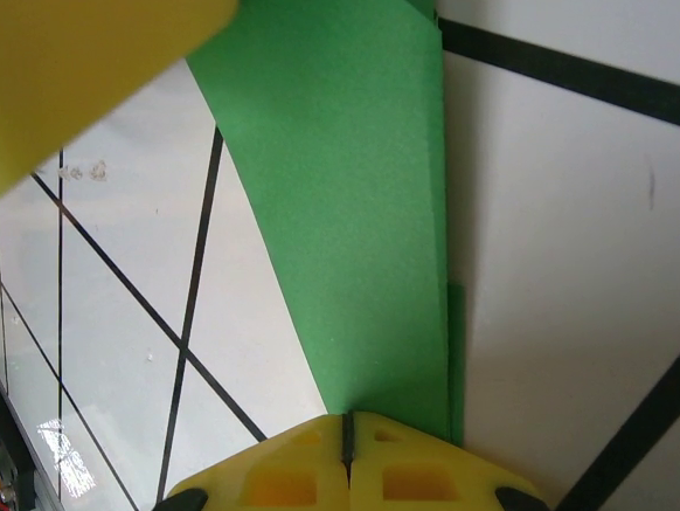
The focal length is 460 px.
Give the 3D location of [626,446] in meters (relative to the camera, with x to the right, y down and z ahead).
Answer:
(0.039, 0.026, 0.061)

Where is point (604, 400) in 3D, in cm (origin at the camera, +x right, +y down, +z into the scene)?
(3.6, 2.0, 6.2)

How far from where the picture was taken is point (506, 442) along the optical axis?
7.3cm

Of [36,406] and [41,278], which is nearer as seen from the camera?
[41,278]

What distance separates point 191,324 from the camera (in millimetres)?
134

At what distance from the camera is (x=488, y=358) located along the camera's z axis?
7.3 cm

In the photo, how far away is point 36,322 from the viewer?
24.8cm

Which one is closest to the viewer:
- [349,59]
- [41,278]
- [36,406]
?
[349,59]

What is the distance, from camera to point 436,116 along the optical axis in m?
0.070

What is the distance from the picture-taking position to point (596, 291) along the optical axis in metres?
0.061

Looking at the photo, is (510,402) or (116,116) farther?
(116,116)

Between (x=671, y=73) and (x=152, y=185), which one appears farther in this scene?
(x=152, y=185)

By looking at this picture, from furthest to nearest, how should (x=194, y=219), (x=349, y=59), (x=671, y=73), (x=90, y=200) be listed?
(x=90, y=200), (x=194, y=219), (x=349, y=59), (x=671, y=73)

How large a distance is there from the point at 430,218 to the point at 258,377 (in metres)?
0.066

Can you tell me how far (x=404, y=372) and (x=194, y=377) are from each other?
0.080 meters

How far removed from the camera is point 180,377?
14.4 cm

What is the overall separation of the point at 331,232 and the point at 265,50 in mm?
36

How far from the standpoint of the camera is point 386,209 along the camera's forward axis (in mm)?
78

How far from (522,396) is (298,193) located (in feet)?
0.176

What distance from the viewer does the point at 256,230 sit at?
107 mm

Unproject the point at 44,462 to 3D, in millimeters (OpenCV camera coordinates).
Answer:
(-189, 133, 289)

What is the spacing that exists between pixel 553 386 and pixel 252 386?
2.99 inches

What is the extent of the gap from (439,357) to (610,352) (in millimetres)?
25
